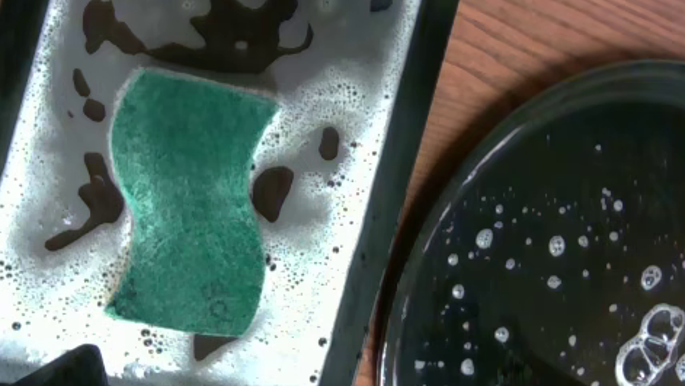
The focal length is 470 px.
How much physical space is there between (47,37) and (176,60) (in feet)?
0.188

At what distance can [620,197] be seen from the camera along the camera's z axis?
0.314m

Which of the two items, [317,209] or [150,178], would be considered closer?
[150,178]

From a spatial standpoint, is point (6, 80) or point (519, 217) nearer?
point (6, 80)

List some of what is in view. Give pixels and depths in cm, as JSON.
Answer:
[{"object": "green sponge", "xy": [191, 204], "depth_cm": 21.2}]

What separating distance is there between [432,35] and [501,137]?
0.230 ft

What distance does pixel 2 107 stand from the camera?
192 mm

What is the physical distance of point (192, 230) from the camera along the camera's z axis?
0.213 metres

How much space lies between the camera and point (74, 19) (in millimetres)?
208

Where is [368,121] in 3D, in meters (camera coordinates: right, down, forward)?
(0.013, -0.038, 0.257)

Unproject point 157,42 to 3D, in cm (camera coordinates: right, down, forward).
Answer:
(-8.8, -7.2, 22.0)

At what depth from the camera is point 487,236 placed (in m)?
0.285

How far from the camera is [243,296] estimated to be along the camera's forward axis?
220 millimetres

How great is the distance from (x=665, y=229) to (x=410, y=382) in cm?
19.9

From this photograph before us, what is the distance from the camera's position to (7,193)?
202mm

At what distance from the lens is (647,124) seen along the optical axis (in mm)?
316

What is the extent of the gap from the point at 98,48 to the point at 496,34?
8.60 inches

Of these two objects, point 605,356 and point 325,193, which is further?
point 605,356
